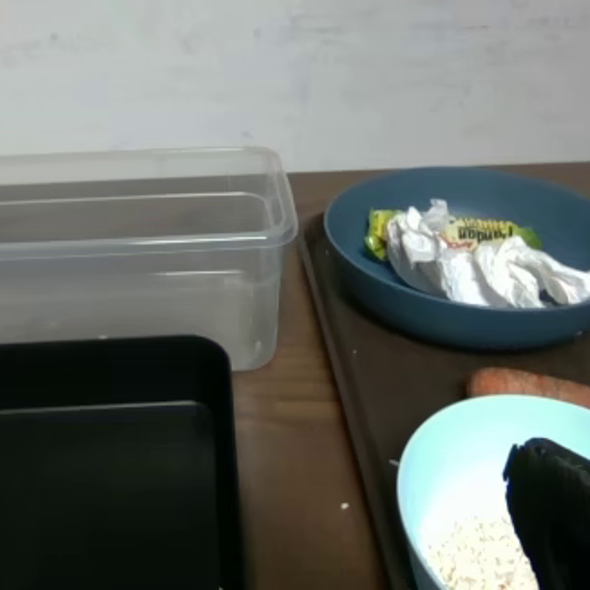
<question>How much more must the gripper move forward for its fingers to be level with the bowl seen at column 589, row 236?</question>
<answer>309 mm</answer>
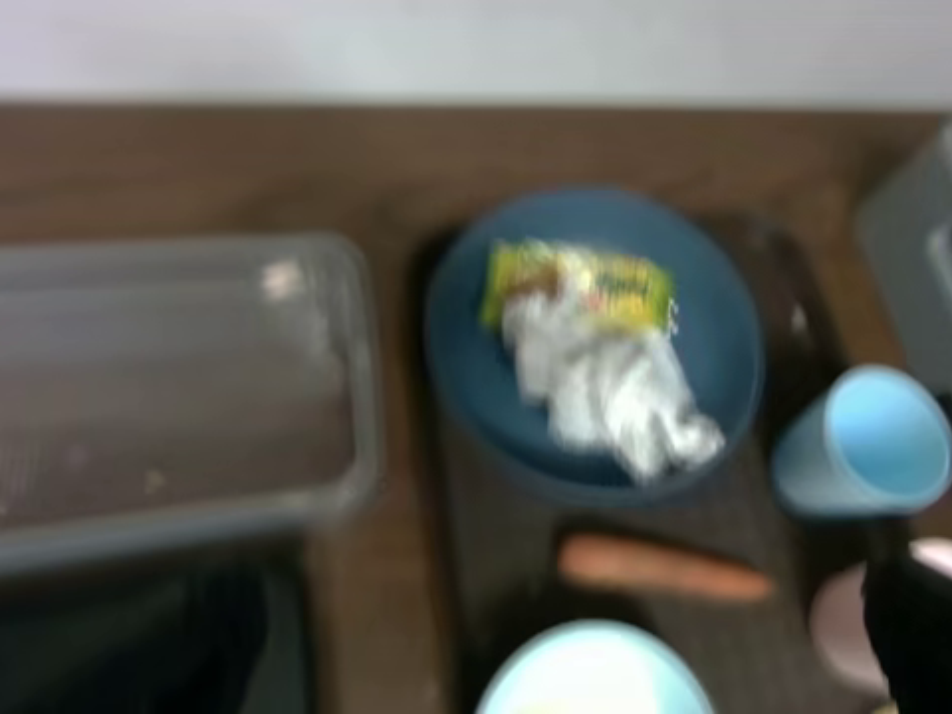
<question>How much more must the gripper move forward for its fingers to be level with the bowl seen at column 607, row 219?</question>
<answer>356 mm</answer>
